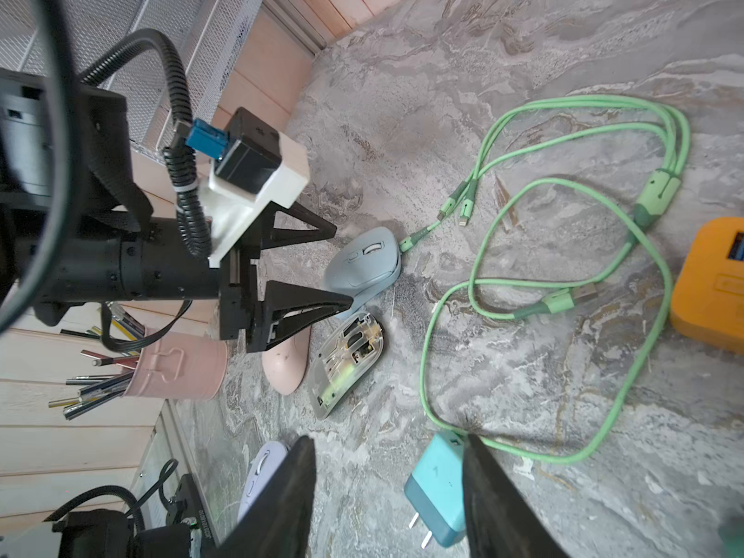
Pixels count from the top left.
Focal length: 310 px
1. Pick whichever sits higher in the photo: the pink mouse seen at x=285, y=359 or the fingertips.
the pink mouse seen at x=285, y=359
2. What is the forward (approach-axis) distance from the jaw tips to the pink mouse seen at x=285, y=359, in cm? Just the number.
20.4
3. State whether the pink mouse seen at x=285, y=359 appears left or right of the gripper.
left
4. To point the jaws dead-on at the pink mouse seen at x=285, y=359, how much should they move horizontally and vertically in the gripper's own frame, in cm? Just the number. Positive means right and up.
(-11.7, -14.2)
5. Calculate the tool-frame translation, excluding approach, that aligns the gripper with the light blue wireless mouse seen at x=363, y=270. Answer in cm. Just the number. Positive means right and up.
(-2.9, -4.4)
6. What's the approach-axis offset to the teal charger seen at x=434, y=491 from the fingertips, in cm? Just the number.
5.5
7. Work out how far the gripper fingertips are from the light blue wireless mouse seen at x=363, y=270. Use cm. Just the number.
21.8
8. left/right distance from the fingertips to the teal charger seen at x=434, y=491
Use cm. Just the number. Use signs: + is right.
2.6
